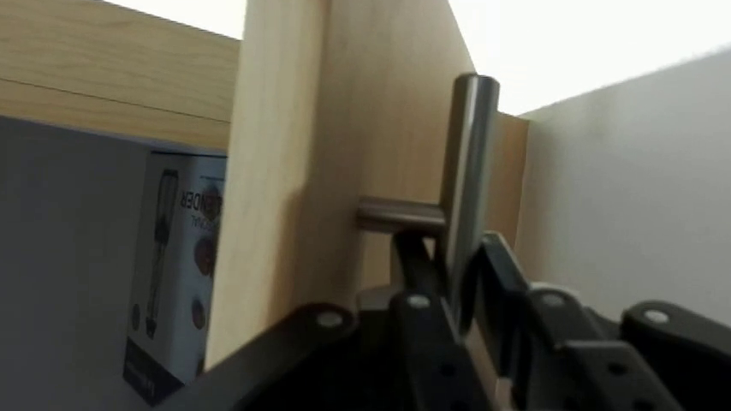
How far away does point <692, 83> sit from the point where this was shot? 46.6 centimeters
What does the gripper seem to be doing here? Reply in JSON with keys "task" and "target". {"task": "gripping a handle, likely to open or close a cabinet door or drawer", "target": "metal bar handle"}
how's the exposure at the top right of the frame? Blown out to white
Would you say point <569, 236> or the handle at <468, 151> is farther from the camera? point <569, 236>
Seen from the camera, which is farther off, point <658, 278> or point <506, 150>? point <506, 150>
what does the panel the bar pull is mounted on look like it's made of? It looks like light-coloured wood or a wood-effect laminate.
